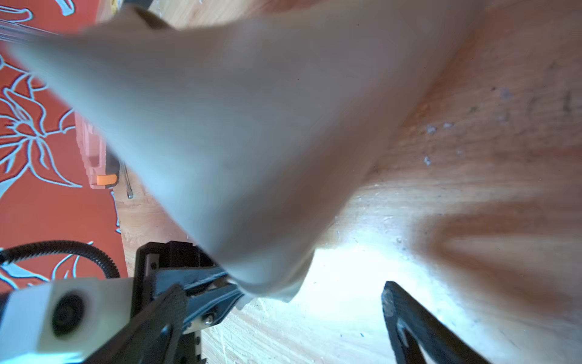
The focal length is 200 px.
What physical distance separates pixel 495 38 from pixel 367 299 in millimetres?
140

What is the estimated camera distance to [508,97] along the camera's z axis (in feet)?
0.273

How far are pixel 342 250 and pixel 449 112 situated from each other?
0.096m

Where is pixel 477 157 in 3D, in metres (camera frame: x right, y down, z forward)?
(0.086, -0.009, 0.091)

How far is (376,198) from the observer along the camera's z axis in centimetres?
12.2

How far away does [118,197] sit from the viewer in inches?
24.04

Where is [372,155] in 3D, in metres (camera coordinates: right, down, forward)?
(0.047, -0.012, 0.111)

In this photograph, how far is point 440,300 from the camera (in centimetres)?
10.6

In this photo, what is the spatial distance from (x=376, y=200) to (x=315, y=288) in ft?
0.278

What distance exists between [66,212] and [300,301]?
749mm

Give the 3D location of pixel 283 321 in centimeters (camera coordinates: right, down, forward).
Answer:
(-0.2, 12.4, 19.0)

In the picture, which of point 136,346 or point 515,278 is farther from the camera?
point 515,278

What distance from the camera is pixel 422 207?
0.352ft

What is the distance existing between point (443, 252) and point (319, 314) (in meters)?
0.101

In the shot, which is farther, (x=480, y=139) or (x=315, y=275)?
(x=315, y=275)

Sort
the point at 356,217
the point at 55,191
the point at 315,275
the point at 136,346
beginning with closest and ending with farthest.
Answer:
1. the point at 136,346
2. the point at 356,217
3. the point at 315,275
4. the point at 55,191

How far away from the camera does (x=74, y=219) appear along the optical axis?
1.918 ft

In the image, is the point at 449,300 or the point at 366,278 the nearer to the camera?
the point at 449,300

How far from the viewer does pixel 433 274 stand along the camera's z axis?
0.107 m

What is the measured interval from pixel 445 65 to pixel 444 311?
11.4 cm

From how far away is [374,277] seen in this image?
12.8cm

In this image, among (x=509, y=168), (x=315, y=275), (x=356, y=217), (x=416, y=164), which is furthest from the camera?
(x=315, y=275)

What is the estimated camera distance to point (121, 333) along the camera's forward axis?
0.063 metres
